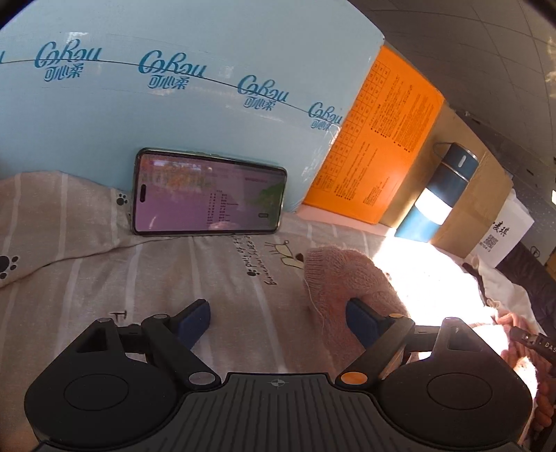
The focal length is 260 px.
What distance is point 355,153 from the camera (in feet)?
1.229

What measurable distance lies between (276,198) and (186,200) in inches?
4.01

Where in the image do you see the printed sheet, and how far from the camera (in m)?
(104, 278), 0.139 m

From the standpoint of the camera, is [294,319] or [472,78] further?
[472,78]

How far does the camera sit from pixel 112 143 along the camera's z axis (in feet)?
0.540

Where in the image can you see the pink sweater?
[348, 278]

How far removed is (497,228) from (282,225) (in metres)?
0.787

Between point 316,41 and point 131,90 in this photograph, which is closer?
point 131,90

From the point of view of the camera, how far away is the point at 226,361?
0.136 metres

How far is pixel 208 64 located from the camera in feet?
0.546

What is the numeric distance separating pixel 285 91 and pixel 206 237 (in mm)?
158

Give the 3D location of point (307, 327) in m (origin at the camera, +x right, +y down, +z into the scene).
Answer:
(0.021, 0.064, 0.183)

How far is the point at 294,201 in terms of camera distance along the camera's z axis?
33.1cm

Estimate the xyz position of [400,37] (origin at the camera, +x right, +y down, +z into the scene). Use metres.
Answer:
(1.911, -3.182, 2.799)

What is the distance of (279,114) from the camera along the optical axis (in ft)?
0.768

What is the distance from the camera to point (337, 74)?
0.761 feet

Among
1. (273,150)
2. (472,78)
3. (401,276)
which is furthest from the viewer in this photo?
(472,78)

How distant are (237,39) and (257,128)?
0.090m

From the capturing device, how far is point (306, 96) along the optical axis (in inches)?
9.23
